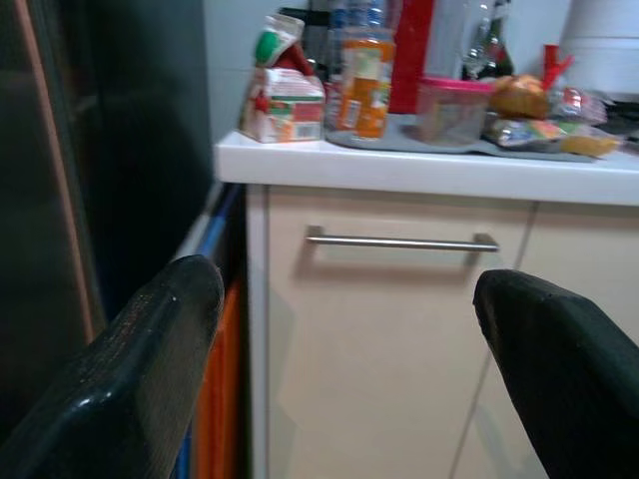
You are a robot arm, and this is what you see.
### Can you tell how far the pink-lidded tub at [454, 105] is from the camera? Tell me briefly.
About 0.409 m.

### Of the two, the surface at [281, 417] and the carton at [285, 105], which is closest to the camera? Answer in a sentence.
The nearer one is the carton at [285, 105].

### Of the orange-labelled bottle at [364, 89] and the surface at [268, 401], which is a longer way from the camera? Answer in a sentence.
The surface at [268, 401] is farther.

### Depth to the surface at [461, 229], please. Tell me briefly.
About 0.428 m.

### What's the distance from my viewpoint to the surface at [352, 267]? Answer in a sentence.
That's 0.441 m.

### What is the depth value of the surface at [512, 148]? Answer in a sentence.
The surface at [512, 148] sits about 0.427 m away.

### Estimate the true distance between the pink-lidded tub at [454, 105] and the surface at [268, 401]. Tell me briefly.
Approximately 0.422 m.

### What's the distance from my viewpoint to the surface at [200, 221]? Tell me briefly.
0.407 m from the camera.

